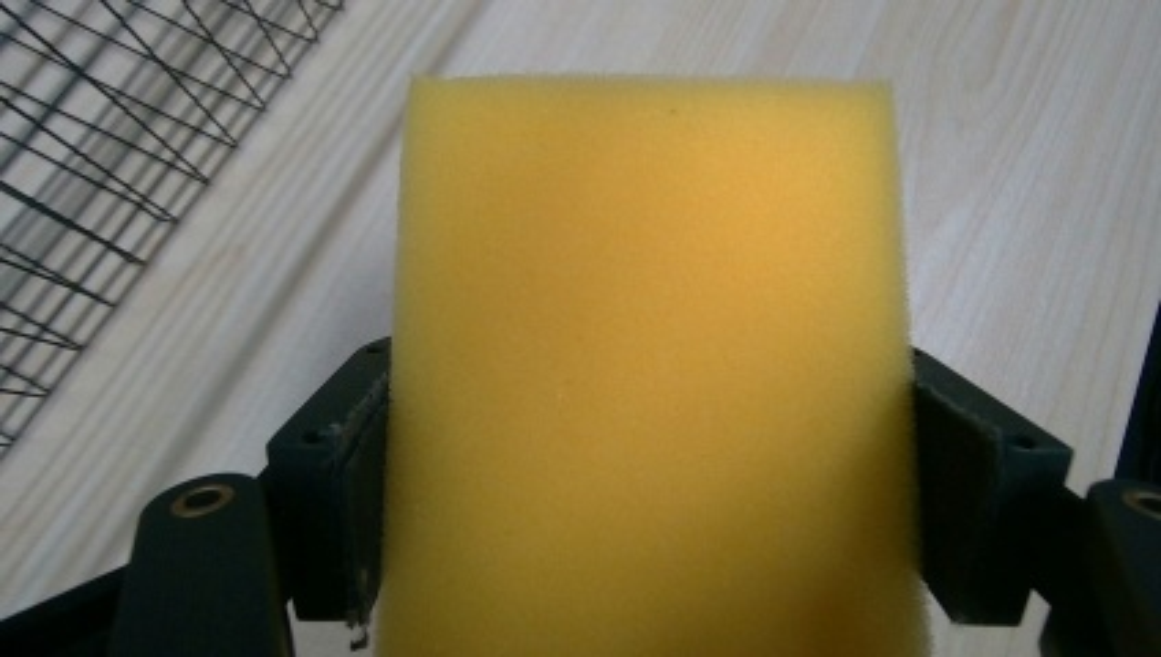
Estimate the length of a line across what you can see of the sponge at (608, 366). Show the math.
Real size: about 6.7 cm
Edge pixels: (392, 366), (910, 366)
Size in the image = 910 - 392 = 518 px
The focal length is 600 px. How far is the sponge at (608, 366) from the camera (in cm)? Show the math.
Depth = focal length * real size / size in the image = 600 * 6.7 / 518 = 7.8 cm
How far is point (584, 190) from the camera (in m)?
0.07
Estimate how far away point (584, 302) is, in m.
0.07
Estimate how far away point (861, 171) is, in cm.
7.8
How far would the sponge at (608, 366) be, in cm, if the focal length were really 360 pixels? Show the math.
Depth = focal length * real size / size in the image = 360 * 6.7 / 518 = 4.7 cm
